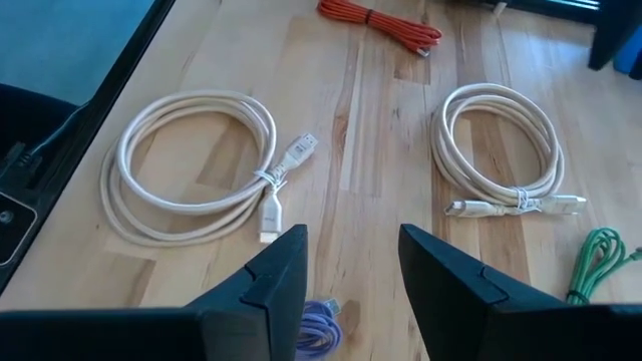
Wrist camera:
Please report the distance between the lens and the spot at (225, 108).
About 31.5 cm

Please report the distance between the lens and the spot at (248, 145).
About 30.9 cm

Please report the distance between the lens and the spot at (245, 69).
About 35.3 cm

